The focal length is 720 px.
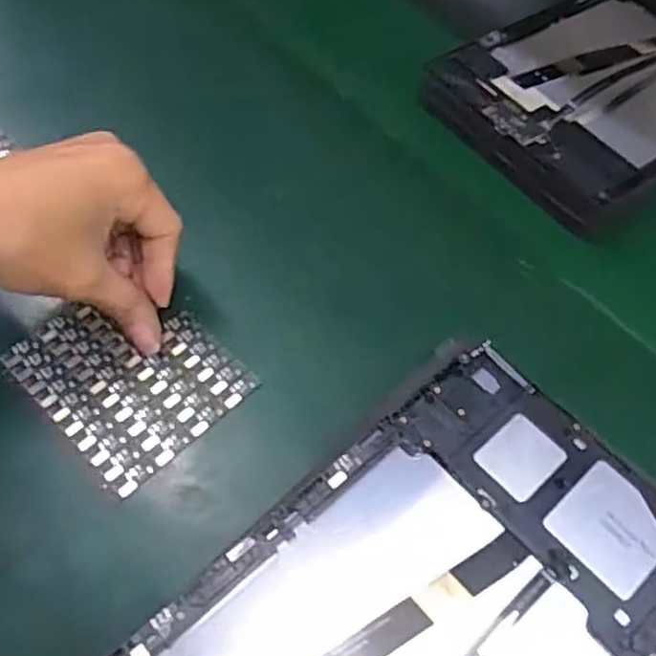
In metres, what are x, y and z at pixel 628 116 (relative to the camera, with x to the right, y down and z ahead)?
(0.191, -0.135, 0.444)

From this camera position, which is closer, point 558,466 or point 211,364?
point 558,466

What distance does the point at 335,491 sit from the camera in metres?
0.299

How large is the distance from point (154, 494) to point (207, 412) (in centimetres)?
4.3

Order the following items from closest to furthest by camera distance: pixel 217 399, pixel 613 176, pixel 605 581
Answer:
pixel 605 581 < pixel 217 399 < pixel 613 176

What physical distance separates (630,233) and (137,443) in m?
0.280

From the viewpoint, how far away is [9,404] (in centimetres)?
34.7

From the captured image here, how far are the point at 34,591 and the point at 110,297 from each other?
0.412 feet

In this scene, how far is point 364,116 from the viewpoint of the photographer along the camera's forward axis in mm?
445

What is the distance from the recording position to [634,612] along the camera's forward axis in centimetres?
27.2

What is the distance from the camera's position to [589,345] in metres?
0.344

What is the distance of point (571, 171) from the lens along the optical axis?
39.7 cm

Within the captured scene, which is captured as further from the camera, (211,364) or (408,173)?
(408,173)

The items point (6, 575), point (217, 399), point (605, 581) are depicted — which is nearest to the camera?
point (605, 581)

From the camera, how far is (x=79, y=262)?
1.037 feet

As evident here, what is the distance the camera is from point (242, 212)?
0.406 metres

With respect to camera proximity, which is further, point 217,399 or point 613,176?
point 613,176

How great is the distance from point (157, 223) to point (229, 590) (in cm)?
15.9

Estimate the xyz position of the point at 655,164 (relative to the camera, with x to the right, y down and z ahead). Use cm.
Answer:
(19.0, -9.5, 40.6)

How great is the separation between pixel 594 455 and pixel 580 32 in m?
0.306

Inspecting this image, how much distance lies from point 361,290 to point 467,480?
0.132 metres

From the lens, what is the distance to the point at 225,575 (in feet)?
0.922

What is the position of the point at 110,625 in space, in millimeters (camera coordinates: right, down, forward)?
(-86, 118, 298)
